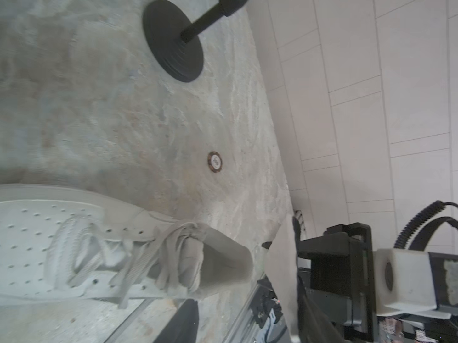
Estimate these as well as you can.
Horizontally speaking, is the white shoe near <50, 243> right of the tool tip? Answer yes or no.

no

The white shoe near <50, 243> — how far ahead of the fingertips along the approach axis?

Approx. 2.3 inches.

